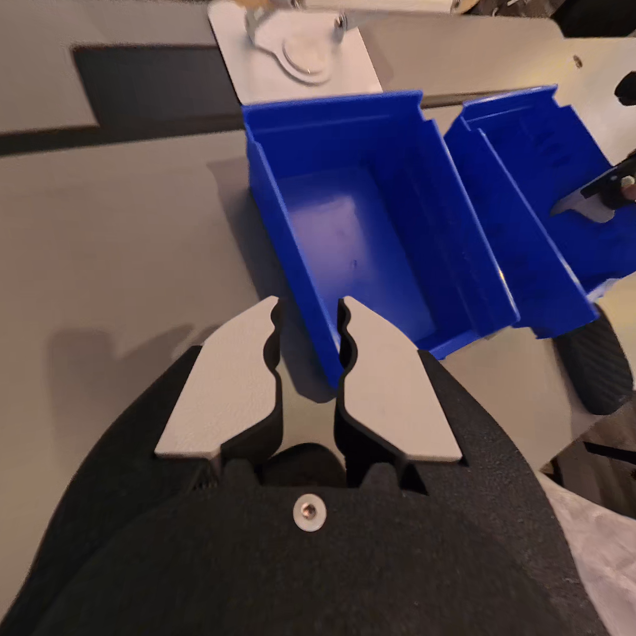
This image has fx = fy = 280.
Query: Give me the range from the camera to the pale table at 106,254. I need it in mm. Format: JSON
Result: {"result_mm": 281}
Query: Compute the depth of the empty blue bin at 361,236 in camera coordinates. I need it in mm. Format: JSON
Result: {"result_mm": 382}
Query: What is the distance between point 506,129 and the metal bracket at 296,57, measured point to point in mm? Format: JSON
Result: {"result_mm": 344}
Query: I'd like the distance from the camera to the metal bracket at 296,57. I need it in mm. Format: JSON
Result: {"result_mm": 376}
